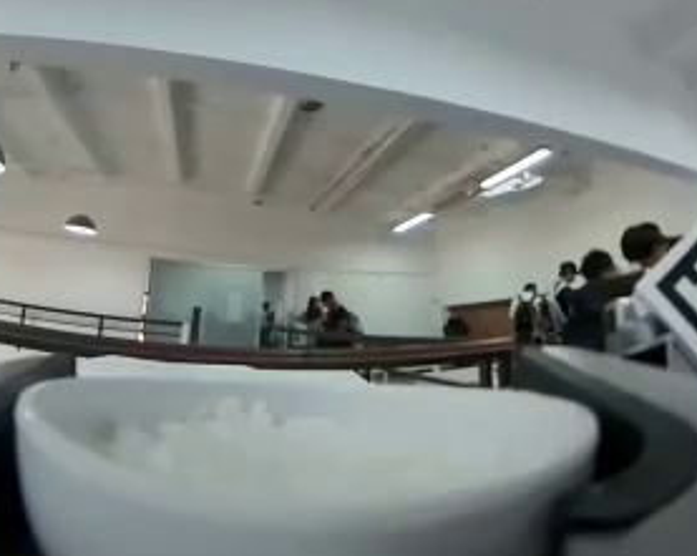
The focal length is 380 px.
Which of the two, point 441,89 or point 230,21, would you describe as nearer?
point 230,21

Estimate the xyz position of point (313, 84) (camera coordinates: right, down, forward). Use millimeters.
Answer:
(-146, -868, 1550)

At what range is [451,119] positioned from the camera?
74.30 inches

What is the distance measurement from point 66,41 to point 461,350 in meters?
2.171

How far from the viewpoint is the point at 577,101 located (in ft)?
7.067

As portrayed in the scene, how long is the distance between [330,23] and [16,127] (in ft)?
17.971

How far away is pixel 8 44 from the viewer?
1043 millimetres

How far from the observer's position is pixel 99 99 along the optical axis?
3.872 metres

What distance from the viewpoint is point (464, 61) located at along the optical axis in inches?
72.05

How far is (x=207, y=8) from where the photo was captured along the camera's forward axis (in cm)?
133.8

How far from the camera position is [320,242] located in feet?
22.349

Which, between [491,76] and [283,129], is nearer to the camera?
[491,76]

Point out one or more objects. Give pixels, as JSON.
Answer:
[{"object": "bowl", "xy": [305, 529]}]

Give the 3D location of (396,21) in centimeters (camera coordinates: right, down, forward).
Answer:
(29.3, -133.0, 170.1)

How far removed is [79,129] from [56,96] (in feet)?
2.853

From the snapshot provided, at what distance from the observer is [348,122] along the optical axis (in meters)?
4.658

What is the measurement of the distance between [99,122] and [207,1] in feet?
14.155

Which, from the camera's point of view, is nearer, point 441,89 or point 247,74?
point 247,74
